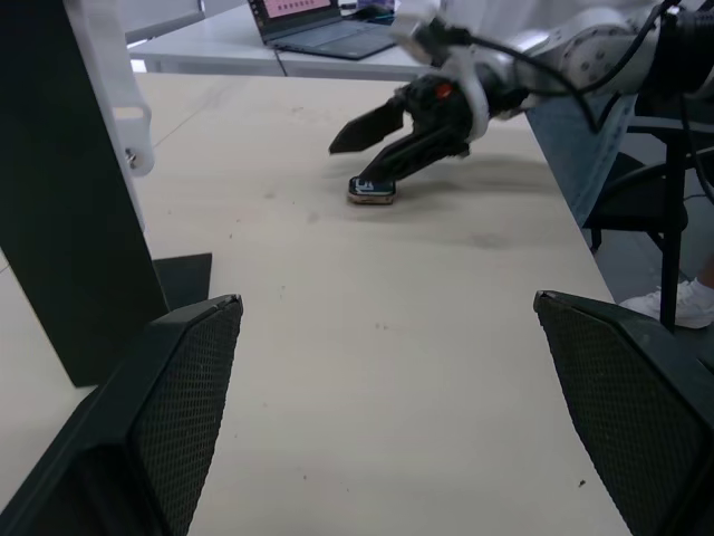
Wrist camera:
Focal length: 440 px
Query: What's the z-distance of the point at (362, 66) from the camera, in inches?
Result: 32.4 in
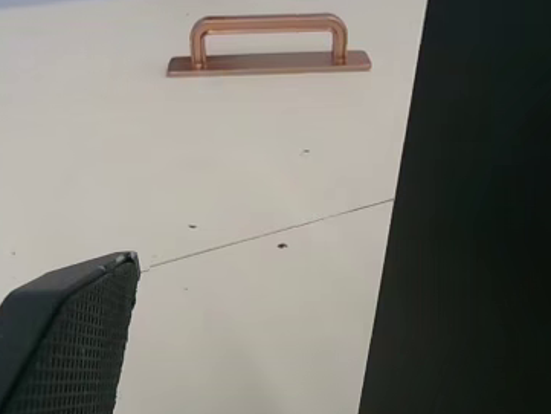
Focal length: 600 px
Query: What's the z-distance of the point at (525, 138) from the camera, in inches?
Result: 3.0 in
